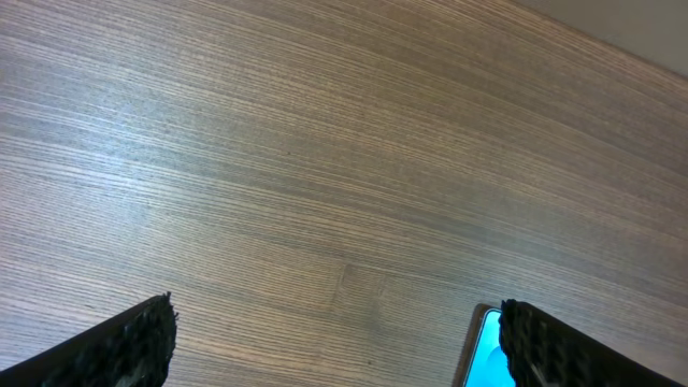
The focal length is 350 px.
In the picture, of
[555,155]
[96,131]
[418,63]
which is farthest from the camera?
[555,155]

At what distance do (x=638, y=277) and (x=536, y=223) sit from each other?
13.0cm

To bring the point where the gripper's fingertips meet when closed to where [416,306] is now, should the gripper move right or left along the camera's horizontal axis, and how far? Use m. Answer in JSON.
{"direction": "right", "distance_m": 0.065}

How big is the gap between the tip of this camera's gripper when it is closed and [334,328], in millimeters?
215

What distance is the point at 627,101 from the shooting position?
0.360 meters

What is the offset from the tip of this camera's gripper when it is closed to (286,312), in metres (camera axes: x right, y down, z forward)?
(-0.047, 0.064, 0.193)

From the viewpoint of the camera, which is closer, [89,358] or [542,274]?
[89,358]

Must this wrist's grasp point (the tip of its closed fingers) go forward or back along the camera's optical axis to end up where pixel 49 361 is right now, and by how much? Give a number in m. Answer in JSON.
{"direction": "back", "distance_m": 0.036}

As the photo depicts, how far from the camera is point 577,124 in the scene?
1.141 ft

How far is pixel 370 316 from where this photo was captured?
0.987 feet

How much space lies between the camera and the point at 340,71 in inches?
12.03

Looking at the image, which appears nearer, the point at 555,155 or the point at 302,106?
the point at 302,106

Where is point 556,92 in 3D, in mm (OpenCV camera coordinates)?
(211, -102, 344)

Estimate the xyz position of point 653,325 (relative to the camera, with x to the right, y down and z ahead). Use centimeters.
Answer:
(31.6, 13.4, 35.4)

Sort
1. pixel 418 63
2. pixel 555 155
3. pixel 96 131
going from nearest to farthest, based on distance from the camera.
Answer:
1. pixel 96 131
2. pixel 418 63
3. pixel 555 155

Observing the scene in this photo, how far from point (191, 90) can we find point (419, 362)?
30.3 cm

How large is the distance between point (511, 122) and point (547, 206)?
90 mm

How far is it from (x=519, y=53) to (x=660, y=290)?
0.285 m

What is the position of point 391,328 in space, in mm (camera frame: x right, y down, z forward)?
(41, 117, 304)

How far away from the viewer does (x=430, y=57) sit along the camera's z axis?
322mm

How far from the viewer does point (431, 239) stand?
31.4 cm

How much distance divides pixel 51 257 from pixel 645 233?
1.777 ft

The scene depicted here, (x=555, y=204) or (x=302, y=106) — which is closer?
(x=302, y=106)

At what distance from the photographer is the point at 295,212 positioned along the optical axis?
29.3cm

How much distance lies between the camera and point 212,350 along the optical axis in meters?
0.277

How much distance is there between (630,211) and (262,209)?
0.368 m

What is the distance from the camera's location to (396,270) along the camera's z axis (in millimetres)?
307
